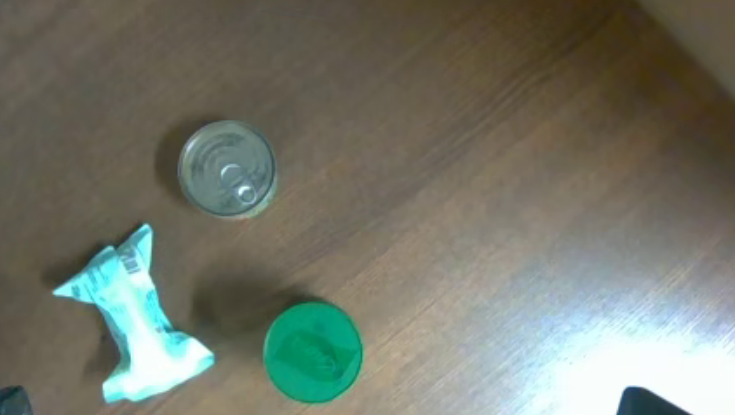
> Tell me how far into the scene the point at x=647, y=128 sits, measured from the camera. Measure in cm.
Depth: 49.9 cm.
> What's the distance to the point at x=249, y=243 from the camera position in cm?
It's about 45.7 cm away.
> Estimate depth: the point at x=476, y=281. Measure in cm.
About 46.8 cm.
> From the camera, how far is the point at x=331, y=128 in cm?
47.6 cm or so.
> Can you tell how far the point at x=288, y=199 is from the camera in cm?
I'd estimate 46.4 cm.
> Any idea how far the point at x=298, y=215 is from the point at x=476, y=281 in cm?
Straight line: 15.5 cm.
